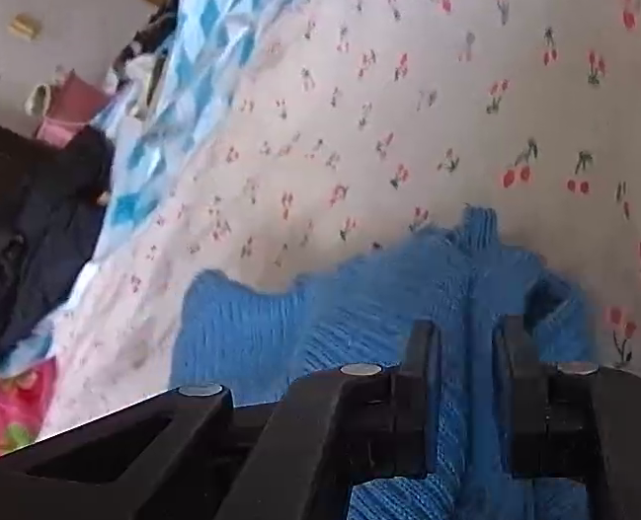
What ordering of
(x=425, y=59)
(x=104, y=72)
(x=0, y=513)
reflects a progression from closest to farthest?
(x=0, y=513) < (x=425, y=59) < (x=104, y=72)

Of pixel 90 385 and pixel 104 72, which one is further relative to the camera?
pixel 104 72

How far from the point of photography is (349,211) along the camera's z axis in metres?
0.346

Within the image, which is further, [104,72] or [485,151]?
[104,72]

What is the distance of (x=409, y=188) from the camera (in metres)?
0.301

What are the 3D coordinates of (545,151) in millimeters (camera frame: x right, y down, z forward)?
(74, -36, 234)

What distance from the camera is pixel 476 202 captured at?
0.259 metres

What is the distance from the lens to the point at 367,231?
0.321 meters

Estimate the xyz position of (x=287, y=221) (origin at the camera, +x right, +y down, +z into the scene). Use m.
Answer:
(-0.018, -0.021, 0.413)

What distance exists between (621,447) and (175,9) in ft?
6.002

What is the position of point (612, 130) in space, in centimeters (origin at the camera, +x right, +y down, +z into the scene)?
(8.4, -3.7, 19.8)

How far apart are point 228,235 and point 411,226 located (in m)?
0.209

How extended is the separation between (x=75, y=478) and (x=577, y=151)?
18.5 centimetres

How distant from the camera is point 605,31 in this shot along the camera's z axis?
0.199 m

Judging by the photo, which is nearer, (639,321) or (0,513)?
(0,513)

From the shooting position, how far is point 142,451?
8.8 cm

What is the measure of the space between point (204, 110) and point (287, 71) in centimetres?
30.9

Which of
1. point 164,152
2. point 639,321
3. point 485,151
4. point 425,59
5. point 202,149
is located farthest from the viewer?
point 164,152

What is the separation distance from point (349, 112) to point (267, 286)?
0.343 feet

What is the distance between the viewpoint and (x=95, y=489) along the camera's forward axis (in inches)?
2.81

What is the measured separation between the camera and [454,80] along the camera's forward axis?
30.0 cm

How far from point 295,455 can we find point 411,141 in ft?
0.825

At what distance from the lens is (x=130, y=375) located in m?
0.557
